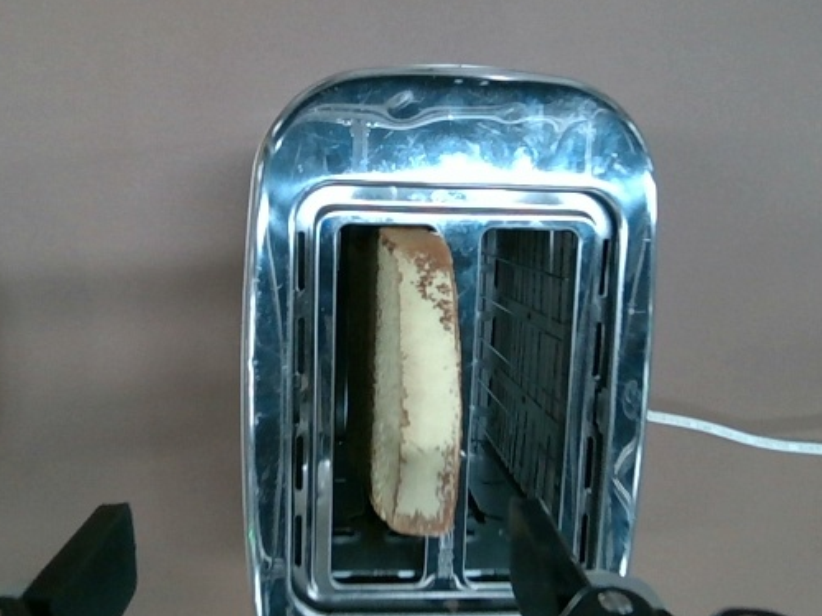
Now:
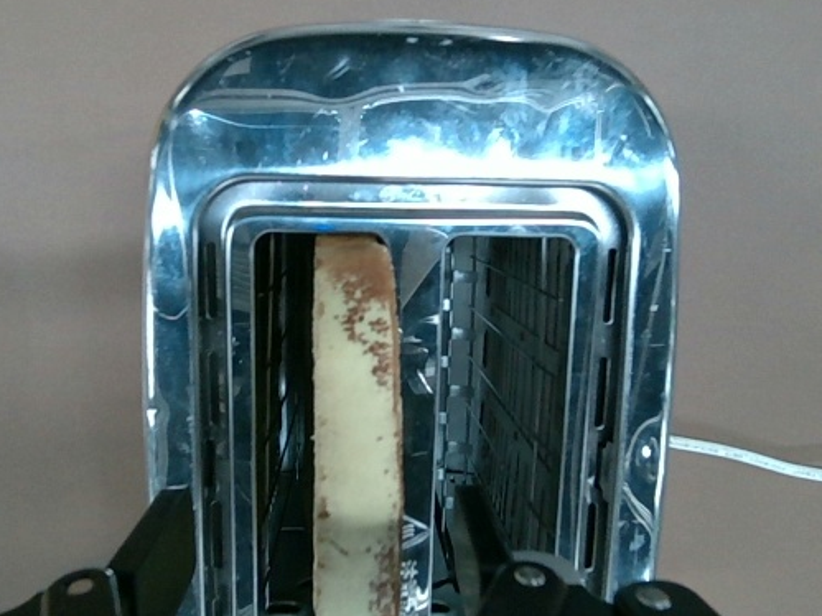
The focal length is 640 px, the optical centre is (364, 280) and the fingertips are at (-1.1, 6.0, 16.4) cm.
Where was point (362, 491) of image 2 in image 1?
[433, 405]
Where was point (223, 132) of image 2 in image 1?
[316, 148]
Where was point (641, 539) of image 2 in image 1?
[627, 466]
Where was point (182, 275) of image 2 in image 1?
[281, 256]
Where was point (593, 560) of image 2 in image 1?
[591, 482]
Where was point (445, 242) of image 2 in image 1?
[481, 233]
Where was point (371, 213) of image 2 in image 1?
[425, 210]
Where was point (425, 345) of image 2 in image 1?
[465, 311]
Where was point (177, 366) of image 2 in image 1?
[275, 326]
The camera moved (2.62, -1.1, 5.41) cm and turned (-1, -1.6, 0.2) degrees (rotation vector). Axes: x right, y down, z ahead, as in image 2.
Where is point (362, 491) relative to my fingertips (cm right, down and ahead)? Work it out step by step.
Same point in image 1: (433, 405)
Lens distortion: small
With the camera's turn undone = (433, 405) rotated by (1, 1.6, -0.2) degrees = (451, 394)
Disparity in y = 394 − 491 = -97 px
Pixels from centre = 394 − 280 = 114 px
Depth = (focal length × move down − pixels from centre × move ahead) ÷ disparity = (640 × (-1.1) − 114 × 5.41) ÷ (-97) = (-704 − 616.74) ÷ (-97) = -1320.74 ÷ (-97) = 13.6 cm
Right of the camera = (x − centre x) × depth ÷ focal length = (362 − 364) × 13.6 ÷ 640 = 0.0 cm
Down from the camera = (y − centre y) × depth ÷ focal length = (491 − 280) × 13.6 ÷ 640 = 4.5 cm
From the fingertips = (right, down, depth) − fingertips = (0.0, 4.5, 13.6) − (-1.1, 6.0, 16.4) = (1.1, -1.5, -2.8) cm
Between the fingers? maybe
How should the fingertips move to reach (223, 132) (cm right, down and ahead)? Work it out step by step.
Same point in image 1: (316, 148)
Lens distortion: small
With the camera's turn undone = (316, 148) rotated by (1, 1.6, -0.2) degrees = (333, 137)
Disparity in x = 333 − 223 = 110 px
Pixels from centre = 333 − 364 = -31 px
Depth = (focal length × move right − pixels from centre × move ahead) ÷ disparity = (640 × 2.62 − (-31) × 5.41) ÷ 110 = (1676.8 − (-167.71)) ÷ 110 = 1844.51 ÷ 110 = 16.8 cm
Right of the camera = (x − centre x) × depth ÷ focal length = (223 − 364) × 16.8 ÷ 640 = -3.7 cm
Down from the camera = (y − centre y) × depth ÷ focal length = (132 − 280) × 16.8 ÷ 640 = -3.9 cm
From the fingertips = (right, down, depth) − fingertips = (-3.7, -3.9, 16.8) − (-1.1, 6.0, 16.4) = (-2.6, -9.9, 0.4) cm
Between the fingers? no
